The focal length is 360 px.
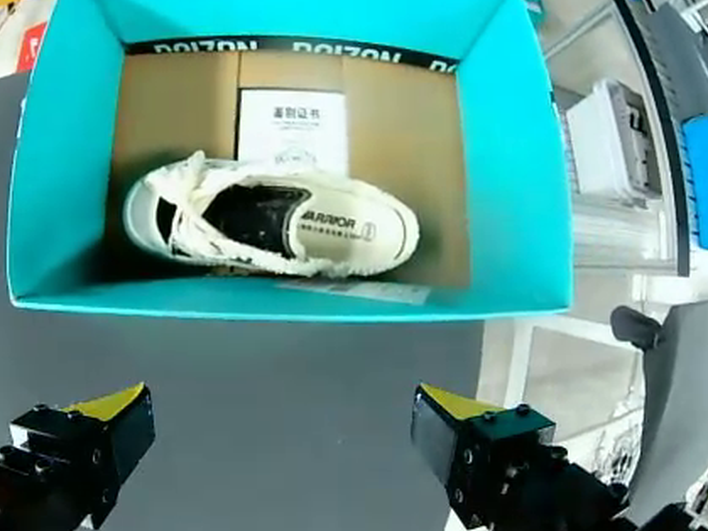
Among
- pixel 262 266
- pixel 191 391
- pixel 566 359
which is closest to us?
pixel 262 266

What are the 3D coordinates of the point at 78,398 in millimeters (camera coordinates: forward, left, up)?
(295, 304, -155)

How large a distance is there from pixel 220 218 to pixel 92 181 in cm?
14.7

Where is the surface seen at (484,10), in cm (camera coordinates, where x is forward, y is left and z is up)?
(26.8, -14.1, 24.3)

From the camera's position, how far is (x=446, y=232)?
372mm

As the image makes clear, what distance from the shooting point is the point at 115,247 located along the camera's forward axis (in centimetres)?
30.3

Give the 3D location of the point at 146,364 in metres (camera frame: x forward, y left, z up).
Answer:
(0.313, 0.210, -0.104)

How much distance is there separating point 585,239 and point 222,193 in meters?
1.391

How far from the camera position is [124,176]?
0.999 feet

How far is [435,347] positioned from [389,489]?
7.20 inches

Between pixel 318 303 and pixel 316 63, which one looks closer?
pixel 318 303

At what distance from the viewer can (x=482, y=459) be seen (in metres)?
0.075

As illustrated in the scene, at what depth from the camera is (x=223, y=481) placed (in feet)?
1.082

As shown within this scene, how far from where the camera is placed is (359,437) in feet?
1.180

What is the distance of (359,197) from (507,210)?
0.142 m

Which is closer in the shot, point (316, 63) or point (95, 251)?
point (95, 251)

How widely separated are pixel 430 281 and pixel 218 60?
0.328m

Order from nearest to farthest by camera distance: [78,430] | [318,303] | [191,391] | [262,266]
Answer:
[78,430]
[318,303]
[262,266]
[191,391]

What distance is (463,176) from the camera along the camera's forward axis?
37.7 cm

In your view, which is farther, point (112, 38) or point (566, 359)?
point (566, 359)

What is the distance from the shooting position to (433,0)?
0.262 meters

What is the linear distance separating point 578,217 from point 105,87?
146.4 centimetres

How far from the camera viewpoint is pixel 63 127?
204 millimetres
